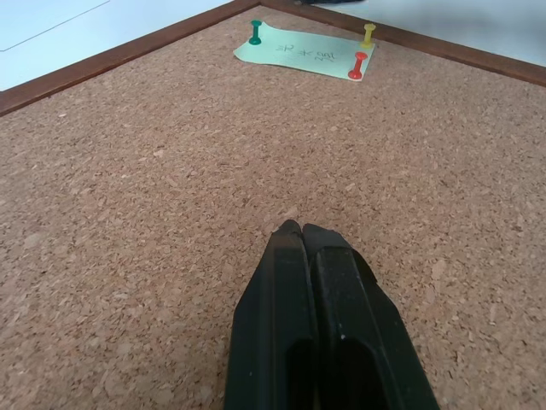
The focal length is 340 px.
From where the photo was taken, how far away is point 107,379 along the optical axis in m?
0.08

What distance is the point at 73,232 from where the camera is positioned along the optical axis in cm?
11.3

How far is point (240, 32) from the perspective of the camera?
223mm

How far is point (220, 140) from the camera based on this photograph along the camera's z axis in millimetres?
146

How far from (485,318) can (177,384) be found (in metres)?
0.09

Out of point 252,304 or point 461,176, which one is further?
point 461,176

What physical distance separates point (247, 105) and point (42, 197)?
9.5 cm

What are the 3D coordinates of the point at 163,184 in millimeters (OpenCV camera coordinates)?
(-42, -9, 128)

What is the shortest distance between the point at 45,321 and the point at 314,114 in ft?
0.43

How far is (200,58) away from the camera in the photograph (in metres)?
0.20

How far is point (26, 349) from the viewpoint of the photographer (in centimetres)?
8.8

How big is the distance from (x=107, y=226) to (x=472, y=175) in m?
0.14

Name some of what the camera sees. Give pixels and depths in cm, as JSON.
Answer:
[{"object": "red pushpin", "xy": [357, 65], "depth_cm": 17.8}, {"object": "yellow pin", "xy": [368, 35], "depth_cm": 20.3}, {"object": "green pushpin", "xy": [254, 32], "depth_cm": 20.9}]

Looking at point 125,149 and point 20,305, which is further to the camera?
point 125,149

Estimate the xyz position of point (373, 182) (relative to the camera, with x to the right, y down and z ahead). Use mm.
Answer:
(38, -9, 130)

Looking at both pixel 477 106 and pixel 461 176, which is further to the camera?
pixel 477 106

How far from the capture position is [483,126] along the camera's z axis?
15.4cm

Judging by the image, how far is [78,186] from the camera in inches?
5.00
